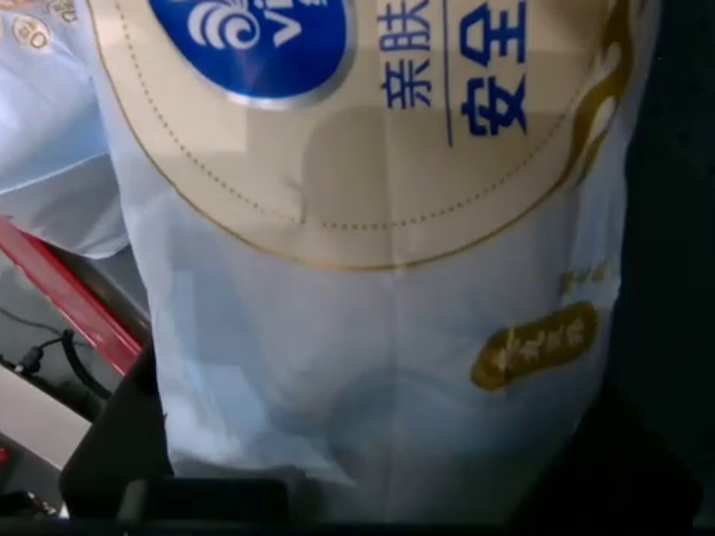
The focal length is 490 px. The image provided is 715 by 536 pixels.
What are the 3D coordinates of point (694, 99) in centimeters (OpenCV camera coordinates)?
(18.5, -9.4, 28.7)

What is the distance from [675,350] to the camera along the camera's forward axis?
292 millimetres

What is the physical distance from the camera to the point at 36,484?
770mm

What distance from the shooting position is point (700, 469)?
0.922 ft

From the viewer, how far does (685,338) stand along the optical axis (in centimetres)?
29.5

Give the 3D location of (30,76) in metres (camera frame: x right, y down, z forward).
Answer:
(-0.089, -0.052, 0.123)

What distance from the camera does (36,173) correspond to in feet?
0.410

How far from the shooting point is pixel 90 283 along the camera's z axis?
22.2cm

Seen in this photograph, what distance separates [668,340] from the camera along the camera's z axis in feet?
0.961

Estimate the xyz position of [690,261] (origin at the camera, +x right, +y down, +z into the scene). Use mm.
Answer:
(193, -4, 304)

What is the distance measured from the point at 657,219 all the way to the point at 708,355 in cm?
8.2

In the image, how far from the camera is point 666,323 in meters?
0.295

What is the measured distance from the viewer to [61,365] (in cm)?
99.7

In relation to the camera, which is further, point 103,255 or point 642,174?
point 642,174

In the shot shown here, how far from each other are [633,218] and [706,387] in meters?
0.103

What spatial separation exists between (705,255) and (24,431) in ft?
3.132

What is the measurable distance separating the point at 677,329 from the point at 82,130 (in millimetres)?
316
